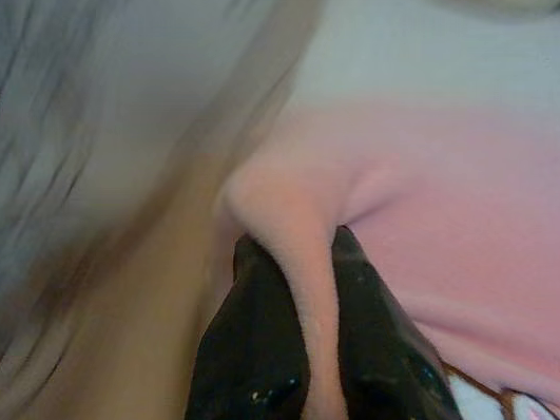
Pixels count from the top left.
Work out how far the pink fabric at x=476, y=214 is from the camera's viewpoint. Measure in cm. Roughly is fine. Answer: 12 cm.
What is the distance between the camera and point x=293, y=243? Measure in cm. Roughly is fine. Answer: 7 cm.
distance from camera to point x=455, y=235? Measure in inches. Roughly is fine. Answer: 4 in.
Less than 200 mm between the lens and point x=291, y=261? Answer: Yep.
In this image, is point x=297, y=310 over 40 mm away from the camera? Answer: Yep.
